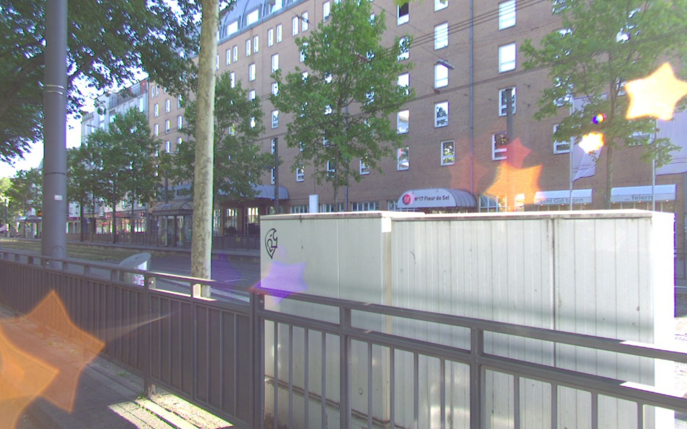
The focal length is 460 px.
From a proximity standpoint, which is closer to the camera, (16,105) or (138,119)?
(16,105)

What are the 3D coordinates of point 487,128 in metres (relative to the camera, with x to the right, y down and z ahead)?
(9.49, -5.50, 30.36)

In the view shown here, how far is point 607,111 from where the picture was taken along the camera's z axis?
1273cm

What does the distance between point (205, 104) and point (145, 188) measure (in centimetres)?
3553

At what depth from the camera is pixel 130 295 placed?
374 inches

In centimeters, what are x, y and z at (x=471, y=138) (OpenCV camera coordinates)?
(866, -498, 3104)

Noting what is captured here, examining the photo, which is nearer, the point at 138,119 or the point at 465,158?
the point at 465,158

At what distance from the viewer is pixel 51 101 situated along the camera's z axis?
6.01 m

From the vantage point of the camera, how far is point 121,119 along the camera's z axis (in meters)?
39.4

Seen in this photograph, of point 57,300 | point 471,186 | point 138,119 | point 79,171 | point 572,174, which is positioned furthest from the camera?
point 79,171

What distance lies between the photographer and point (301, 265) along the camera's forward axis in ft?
62.5

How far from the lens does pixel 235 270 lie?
717 inches

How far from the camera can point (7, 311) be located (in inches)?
292

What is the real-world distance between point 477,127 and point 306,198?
688 inches

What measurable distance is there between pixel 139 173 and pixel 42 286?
1494 inches

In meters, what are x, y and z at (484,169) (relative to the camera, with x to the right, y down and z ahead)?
(9.32, -2.90, 30.45)

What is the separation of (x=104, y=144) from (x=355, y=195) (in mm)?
26441

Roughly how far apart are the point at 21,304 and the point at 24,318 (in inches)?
16.4

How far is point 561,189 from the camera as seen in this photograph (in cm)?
2707

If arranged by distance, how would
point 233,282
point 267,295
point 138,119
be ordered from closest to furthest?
point 267,295, point 233,282, point 138,119

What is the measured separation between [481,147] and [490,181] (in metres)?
2.34

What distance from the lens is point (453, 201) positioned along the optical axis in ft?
94.6

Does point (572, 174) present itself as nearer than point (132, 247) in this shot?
Yes
